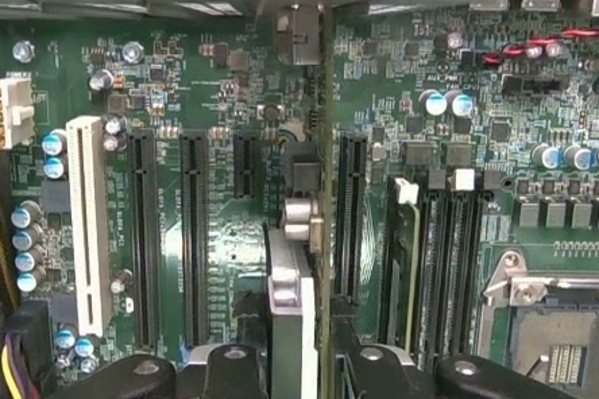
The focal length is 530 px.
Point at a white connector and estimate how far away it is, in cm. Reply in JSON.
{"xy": [85, 209], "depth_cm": 20.3}
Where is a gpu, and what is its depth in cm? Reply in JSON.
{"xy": [292, 294], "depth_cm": 12.9}
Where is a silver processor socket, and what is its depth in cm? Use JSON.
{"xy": [576, 325], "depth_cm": 22.0}
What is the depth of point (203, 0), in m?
0.099
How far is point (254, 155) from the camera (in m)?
0.204
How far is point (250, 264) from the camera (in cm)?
21.8
